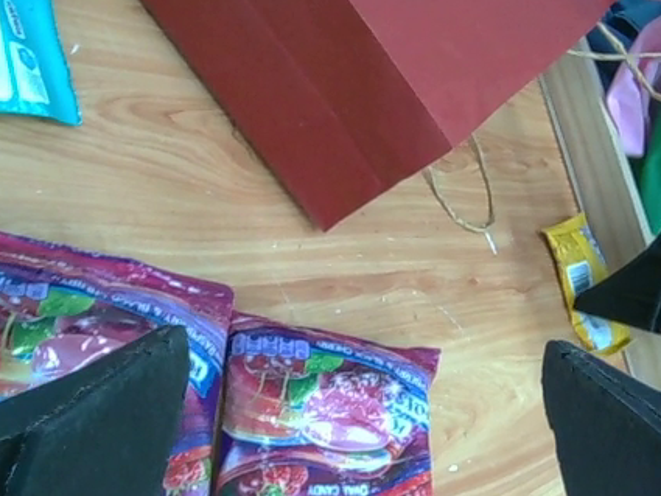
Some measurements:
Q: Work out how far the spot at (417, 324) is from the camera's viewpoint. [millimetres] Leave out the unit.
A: 413
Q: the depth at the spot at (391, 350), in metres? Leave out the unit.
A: 0.345
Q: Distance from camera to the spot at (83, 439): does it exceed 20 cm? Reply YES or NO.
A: NO.
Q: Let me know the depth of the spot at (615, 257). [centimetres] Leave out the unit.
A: 55.6
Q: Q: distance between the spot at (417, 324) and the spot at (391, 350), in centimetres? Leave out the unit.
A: 7.3
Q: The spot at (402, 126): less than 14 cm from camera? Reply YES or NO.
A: NO.
